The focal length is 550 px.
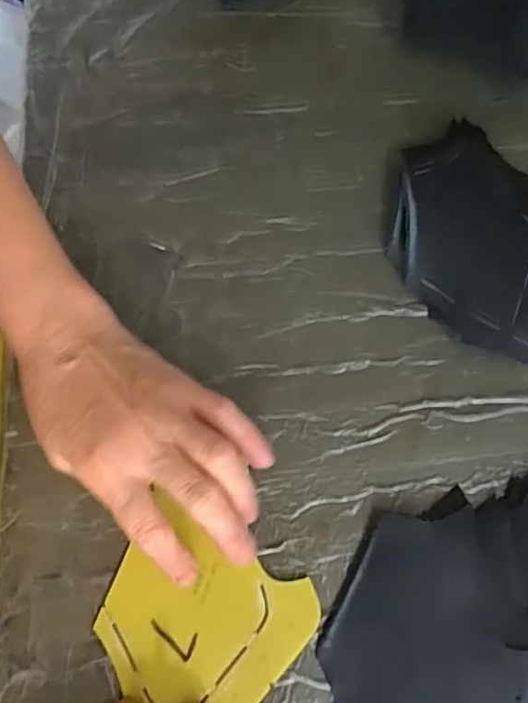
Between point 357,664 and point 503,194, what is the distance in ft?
0.931

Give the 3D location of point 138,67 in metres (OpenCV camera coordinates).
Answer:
(-0.088, -0.201, 0.385)

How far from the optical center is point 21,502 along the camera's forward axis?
30.0 centimetres

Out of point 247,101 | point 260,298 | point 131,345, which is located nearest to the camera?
point 131,345

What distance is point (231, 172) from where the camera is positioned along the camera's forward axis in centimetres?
36.1

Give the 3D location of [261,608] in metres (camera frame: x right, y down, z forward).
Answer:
(-0.001, 0.132, 0.286)

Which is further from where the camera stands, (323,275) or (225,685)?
(323,275)

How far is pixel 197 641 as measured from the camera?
0.923 feet

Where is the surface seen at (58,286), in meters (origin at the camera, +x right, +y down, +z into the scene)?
(-0.104, -0.034, 0.284)

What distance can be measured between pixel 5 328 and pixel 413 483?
231 millimetres

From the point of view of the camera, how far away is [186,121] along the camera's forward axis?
370 mm

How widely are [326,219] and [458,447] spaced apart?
6.45 inches

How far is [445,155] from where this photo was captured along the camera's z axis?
0.346m

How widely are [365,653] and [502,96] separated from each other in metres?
0.357

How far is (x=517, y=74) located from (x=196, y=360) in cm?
29.1

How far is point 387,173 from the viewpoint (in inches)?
14.14

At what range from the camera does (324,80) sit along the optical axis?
38.3 centimetres

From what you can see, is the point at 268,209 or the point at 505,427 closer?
the point at 505,427

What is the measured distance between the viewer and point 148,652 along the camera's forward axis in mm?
279

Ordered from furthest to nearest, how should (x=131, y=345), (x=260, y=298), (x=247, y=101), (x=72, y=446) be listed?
(x=247, y=101) > (x=260, y=298) > (x=131, y=345) > (x=72, y=446)

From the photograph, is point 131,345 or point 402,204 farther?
point 402,204

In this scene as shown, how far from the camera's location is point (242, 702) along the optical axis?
0.274 metres

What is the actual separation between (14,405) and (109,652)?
0.457 feet
